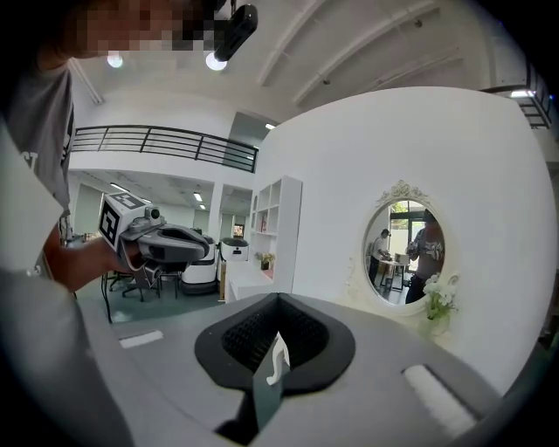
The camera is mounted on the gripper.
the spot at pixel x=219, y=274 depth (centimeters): 233.3
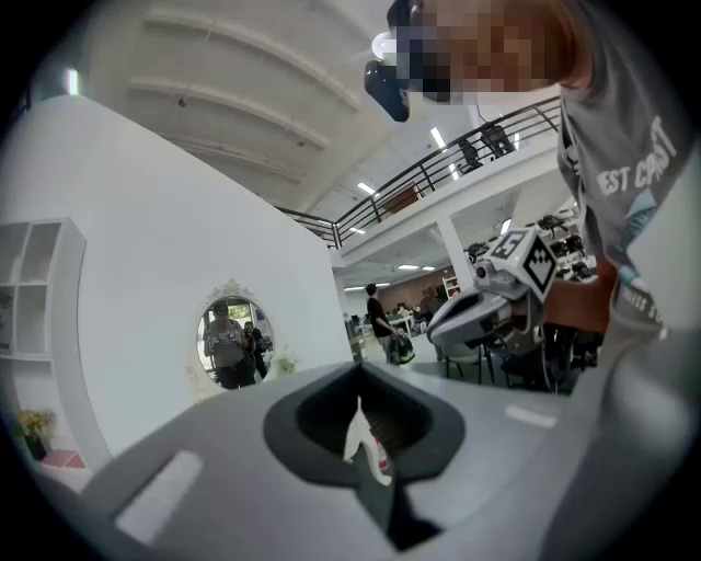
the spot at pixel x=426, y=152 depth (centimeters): 398.8
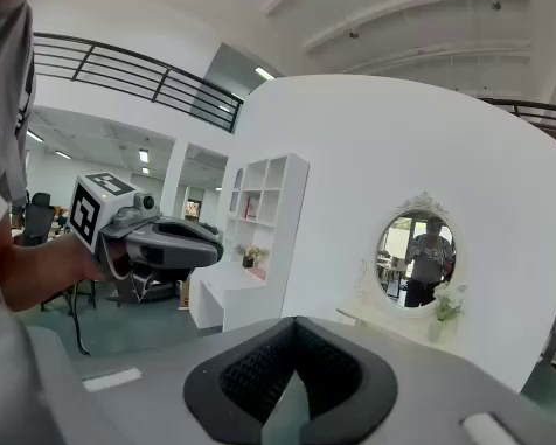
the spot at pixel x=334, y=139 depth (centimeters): 140.6
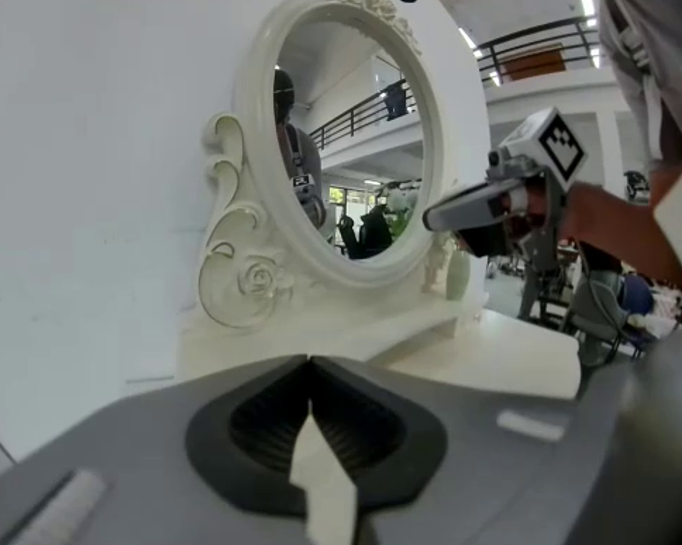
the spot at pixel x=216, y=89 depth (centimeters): 19.8
